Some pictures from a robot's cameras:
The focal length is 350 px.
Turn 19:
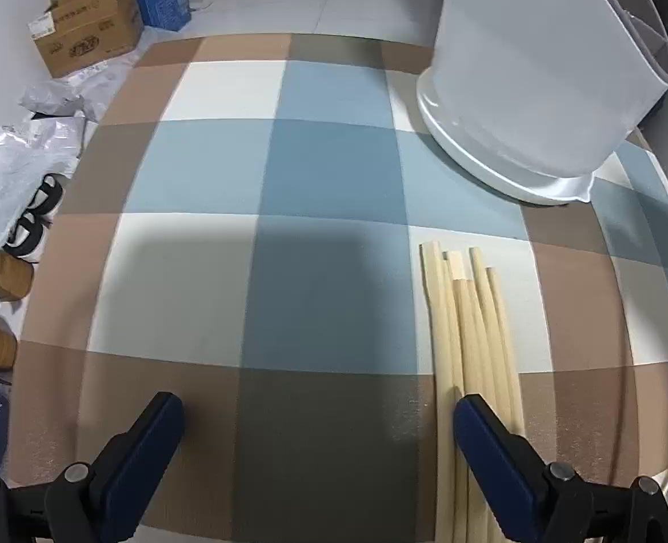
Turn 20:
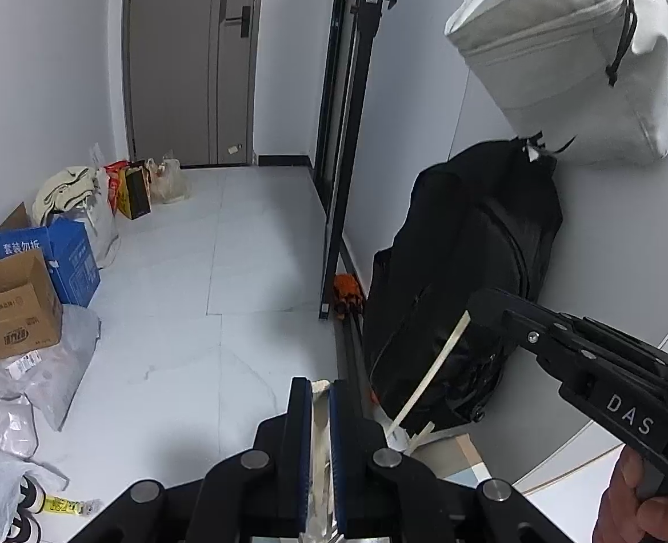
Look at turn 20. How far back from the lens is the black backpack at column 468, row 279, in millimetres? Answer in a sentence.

The camera is separated from the black backpack at column 468, row 279 by 386 millimeters.

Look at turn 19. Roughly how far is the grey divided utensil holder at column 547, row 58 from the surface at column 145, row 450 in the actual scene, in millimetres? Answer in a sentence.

The direct distance between the grey divided utensil holder at column 547, row 58 and the surface at column 145, row 450 works out to 178 millimeters.

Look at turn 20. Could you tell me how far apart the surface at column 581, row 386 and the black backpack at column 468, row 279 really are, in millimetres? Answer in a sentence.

Measured point to point, the surface at column 581, row 386 and the black backpack at column 468, row 279 are 315 millimeters apart.

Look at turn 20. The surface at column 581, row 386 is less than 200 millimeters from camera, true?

Yes

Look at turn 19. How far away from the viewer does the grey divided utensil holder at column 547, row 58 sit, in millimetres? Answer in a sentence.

Along the camera's viewing axis, the grey divided utensil holder at column 547, row 58 is 91 millimeters out.

